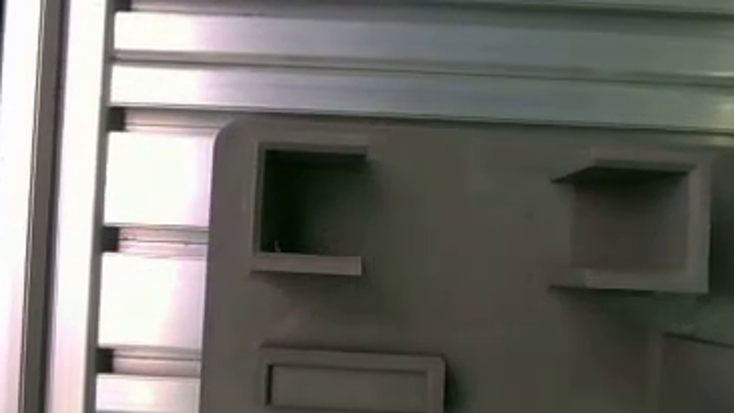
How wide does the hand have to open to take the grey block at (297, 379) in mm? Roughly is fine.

17 mm

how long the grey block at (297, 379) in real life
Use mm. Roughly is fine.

55 mm

